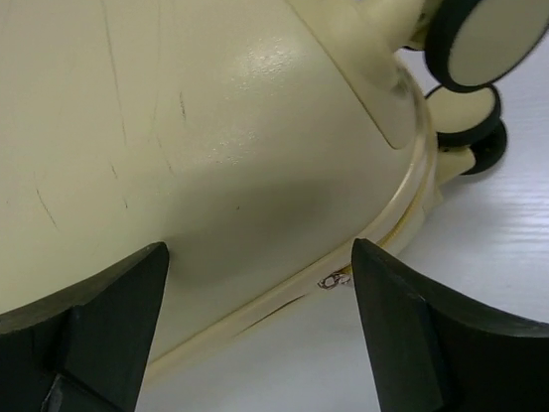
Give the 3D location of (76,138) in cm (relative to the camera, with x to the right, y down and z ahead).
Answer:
(-8.6, -3.0, 17.0)

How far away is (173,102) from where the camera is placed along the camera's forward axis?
15.4cm

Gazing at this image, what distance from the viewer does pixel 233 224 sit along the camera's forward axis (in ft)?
0.50

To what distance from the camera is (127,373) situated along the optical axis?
0.11 meters

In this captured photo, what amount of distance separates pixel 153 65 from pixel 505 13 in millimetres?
140

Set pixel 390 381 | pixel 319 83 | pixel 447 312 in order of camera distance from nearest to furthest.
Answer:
pixel 447 312 < pixel 390 381 < pixel 319 83

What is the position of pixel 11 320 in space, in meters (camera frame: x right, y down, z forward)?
(-0.053, 0.023, 0.078)

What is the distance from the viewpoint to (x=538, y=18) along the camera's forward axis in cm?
15.1

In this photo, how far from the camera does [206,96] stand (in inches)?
5.92

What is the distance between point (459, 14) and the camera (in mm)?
141

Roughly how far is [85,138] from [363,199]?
122 mm

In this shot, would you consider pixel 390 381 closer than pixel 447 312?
No

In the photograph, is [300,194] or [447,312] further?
[300,194]

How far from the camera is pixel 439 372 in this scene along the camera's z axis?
0.07m

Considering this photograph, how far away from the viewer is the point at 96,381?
91mm

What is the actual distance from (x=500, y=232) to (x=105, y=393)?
10.73 inches

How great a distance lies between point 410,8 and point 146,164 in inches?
4.62

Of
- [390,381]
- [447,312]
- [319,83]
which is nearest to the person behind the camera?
[447,312]

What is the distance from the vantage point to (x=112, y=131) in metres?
0.16

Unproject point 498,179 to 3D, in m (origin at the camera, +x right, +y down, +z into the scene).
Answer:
(0.165, -0.020, 0.287)

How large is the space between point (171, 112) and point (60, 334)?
99mm

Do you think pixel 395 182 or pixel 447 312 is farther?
pixel 395 182

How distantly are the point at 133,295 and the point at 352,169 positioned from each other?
9.3 cm
